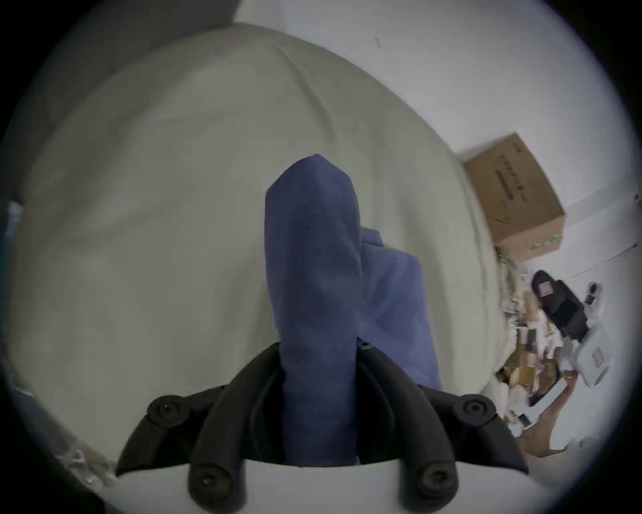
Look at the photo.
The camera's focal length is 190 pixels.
**Is the surface at [458, 153] nearer the camera than the surface at [417, 108], or is it the reverse?**
The surface at [417, 108]

**Is the surface at [386, 100] nearer the camera than the surface at [427, 109], or is it the reverse?**
The surface at [386, 100]

**How far are the surface at [427, 109] and the surface at [386, 100] from each other, in mm?**
Around 418 millimeters

